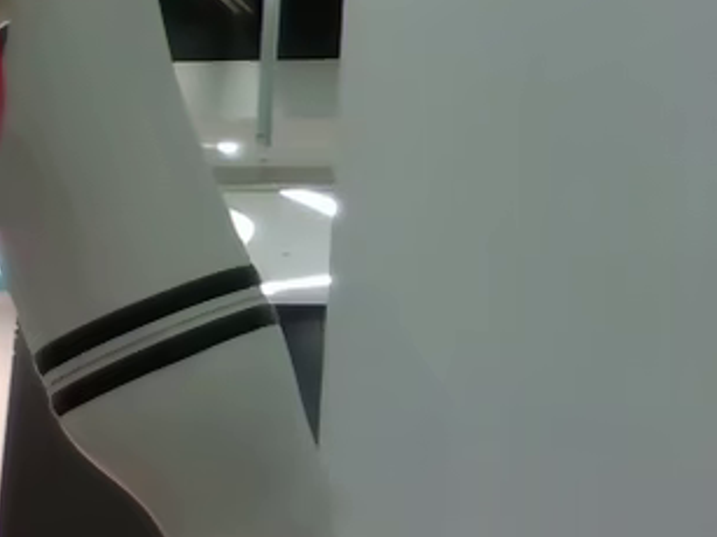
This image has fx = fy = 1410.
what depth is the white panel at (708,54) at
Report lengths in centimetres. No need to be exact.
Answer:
It's roughly 75 centimetres from the lens.
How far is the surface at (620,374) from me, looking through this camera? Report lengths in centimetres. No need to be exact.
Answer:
I'd estimate 74 centimetres.
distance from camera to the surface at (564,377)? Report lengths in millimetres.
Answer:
Its depth is about 747 millimetres.
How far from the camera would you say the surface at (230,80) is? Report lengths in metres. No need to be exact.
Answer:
The camera is 5.18 metres from the surface at (230,80).
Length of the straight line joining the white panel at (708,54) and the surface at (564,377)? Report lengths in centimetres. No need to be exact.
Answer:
Roughly 19 centimetres in a straight line.
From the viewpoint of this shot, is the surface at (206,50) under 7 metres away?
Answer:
Yes
